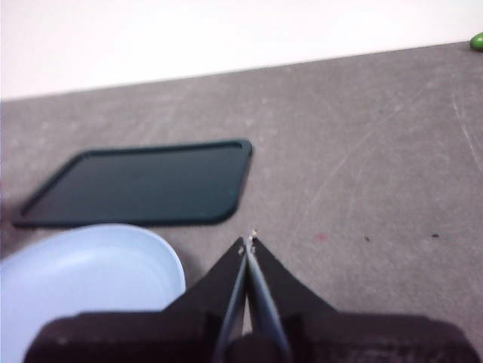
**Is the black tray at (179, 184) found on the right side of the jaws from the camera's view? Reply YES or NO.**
NO

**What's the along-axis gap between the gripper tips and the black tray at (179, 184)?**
around 25.1cm

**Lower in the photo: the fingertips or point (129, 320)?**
point (129, 320)

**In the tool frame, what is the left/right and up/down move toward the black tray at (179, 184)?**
7.8cm left, 7.5cm down

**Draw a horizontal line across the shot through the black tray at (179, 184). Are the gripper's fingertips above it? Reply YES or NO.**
NO

